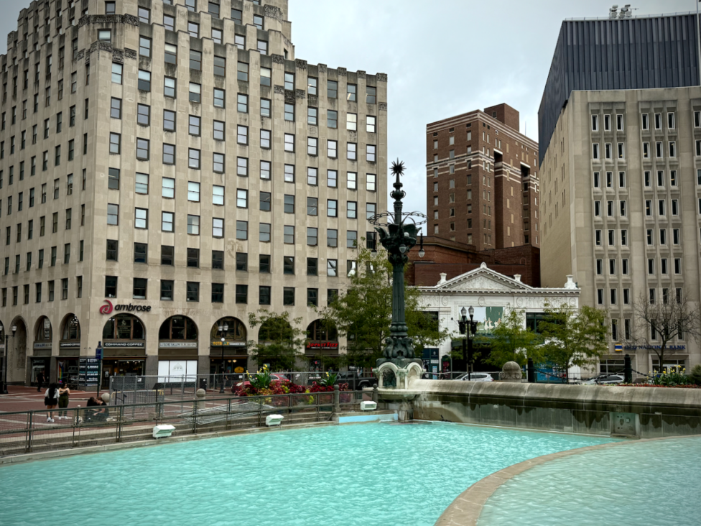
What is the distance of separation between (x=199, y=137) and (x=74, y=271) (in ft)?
53.1

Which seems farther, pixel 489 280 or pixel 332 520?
pixel 489 280

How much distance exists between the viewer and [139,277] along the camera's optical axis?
54902 mm

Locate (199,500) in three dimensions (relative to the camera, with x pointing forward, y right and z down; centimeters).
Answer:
(1245, -288, 453)

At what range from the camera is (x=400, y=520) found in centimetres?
1082

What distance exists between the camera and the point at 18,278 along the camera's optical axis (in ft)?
204

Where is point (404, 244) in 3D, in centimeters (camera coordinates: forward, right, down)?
(2715, 223, -76)

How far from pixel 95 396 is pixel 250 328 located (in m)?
17.9

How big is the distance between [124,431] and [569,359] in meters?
46.0

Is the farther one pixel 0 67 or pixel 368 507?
pixel 0 67

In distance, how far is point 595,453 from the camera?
13.9 m

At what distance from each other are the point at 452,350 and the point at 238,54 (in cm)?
3582

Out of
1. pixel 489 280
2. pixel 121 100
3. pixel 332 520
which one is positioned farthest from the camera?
pixel 489 280

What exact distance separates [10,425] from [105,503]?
20.2 ft

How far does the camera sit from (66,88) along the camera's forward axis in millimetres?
58741

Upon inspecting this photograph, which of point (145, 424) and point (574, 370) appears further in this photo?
point (574, 370)

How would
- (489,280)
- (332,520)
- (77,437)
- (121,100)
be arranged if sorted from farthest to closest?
(489,280), (121,100), (77,437), (332,520)

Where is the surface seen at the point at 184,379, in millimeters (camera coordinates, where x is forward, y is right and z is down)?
(33309, -8484, 5919)

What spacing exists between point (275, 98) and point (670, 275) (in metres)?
45.2

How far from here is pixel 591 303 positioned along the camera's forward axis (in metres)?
68.9

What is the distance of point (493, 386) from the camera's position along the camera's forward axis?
22.6 meters

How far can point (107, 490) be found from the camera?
13.2 m

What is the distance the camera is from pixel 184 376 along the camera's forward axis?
33.6 m
